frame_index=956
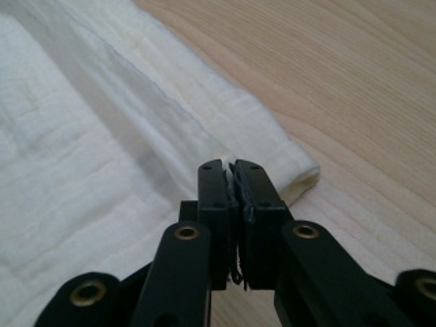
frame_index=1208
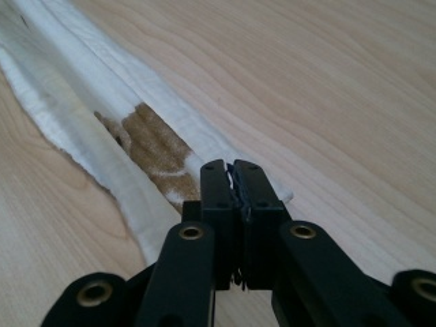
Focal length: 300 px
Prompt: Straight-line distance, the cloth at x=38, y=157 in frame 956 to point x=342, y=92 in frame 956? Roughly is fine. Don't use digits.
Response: Seventeen centimetres.

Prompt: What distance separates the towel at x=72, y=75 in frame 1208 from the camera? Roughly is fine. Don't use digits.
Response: Twenty centimetres.

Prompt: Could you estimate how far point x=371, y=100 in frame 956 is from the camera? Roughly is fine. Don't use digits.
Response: Seventeen centimetres.

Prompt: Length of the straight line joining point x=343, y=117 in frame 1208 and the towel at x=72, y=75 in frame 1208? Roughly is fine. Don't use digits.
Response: Nineteen centimetres.

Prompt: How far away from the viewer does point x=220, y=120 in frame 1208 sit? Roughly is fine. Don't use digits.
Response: Nineteen centimetres.

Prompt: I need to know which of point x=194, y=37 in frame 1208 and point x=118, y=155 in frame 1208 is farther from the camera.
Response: Point x=194, y=37 in frame 1208.

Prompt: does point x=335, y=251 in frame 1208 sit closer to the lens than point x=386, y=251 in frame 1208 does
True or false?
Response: True.

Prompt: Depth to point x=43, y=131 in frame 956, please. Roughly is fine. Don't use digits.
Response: Sixteen centimetres.

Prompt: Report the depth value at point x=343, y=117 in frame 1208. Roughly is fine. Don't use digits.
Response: Twenty centimetres.

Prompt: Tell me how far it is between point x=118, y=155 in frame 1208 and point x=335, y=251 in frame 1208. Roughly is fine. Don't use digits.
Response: Fourteen centimetres.

